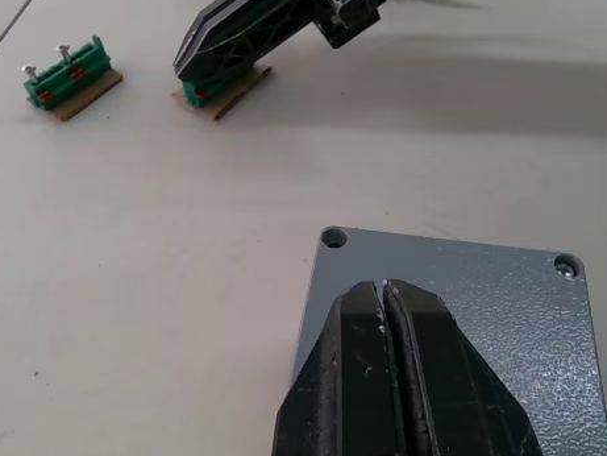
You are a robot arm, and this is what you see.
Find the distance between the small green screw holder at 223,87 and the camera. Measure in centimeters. That's 27.5 cm.
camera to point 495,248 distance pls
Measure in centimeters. Close to 14.8 cm.
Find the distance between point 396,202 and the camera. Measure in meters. It's roughly 0.233 m from the lens.
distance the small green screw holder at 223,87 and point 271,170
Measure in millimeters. Straight line: 60 mm.
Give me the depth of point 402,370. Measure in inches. It's roughly 2.7 in from the lens.
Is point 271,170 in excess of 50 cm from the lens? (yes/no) No.
